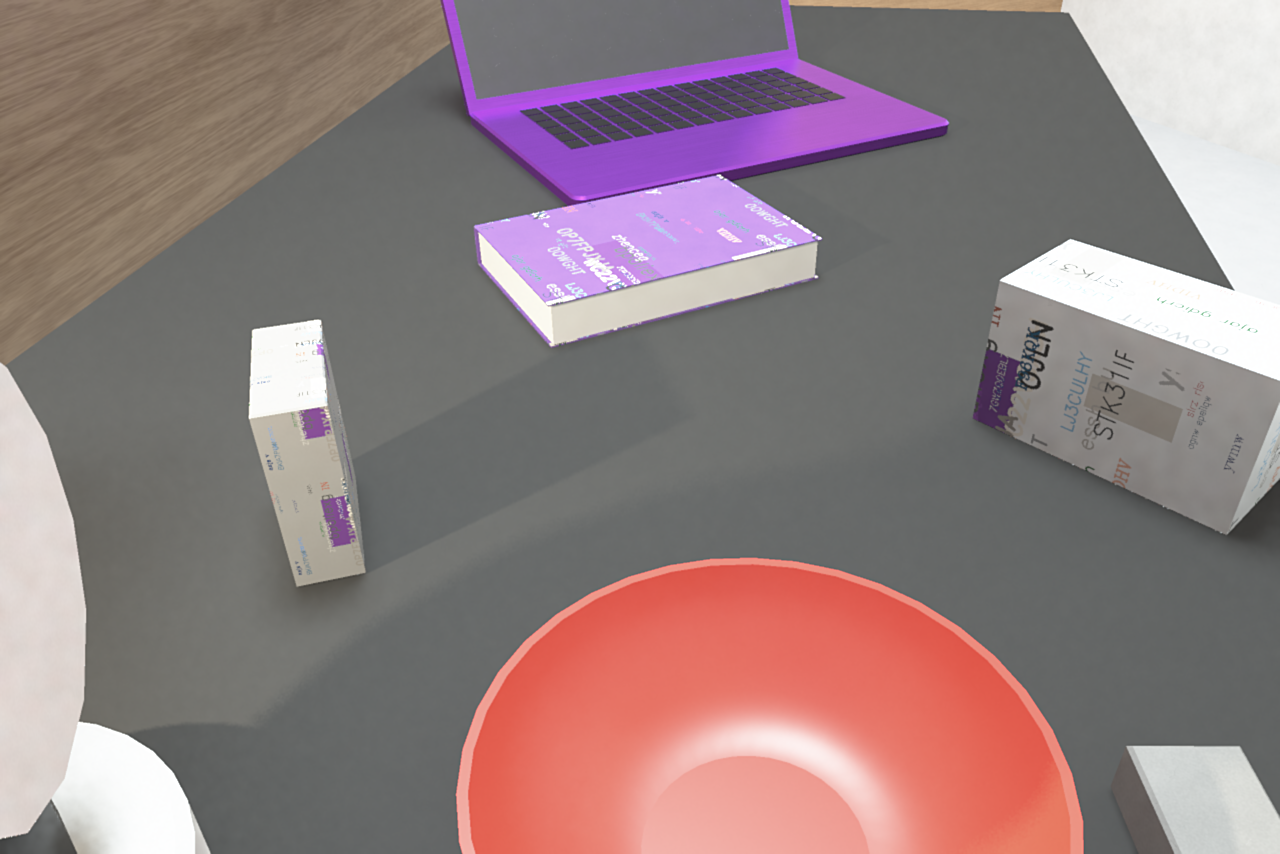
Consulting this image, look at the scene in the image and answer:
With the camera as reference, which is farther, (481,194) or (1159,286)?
(481,194)

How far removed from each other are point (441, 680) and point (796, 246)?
356mm

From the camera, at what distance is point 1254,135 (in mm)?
3035

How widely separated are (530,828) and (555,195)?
0.541 meters

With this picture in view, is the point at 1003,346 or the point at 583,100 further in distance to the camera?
the point at 583,100

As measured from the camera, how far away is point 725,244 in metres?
0.613

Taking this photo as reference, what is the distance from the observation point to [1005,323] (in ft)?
1.530

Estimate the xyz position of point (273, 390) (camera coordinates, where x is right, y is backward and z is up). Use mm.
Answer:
(-136, -379, 14)

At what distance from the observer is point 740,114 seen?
2.824 feet

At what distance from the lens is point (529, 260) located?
1.968 ft

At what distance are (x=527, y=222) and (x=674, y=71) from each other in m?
0.384

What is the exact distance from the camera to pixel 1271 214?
8.864 ft

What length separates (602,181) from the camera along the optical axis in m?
0.742

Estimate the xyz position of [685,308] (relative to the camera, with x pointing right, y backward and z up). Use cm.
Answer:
(2.7, -59.9, 7.0)

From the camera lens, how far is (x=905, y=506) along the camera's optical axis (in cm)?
44.8

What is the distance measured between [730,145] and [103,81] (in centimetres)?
46.0

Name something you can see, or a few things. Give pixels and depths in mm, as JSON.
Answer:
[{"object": "laptop", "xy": [659, 93], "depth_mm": 917}, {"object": "book", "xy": [642, 257], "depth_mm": 600}]

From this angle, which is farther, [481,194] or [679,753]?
[481,194]
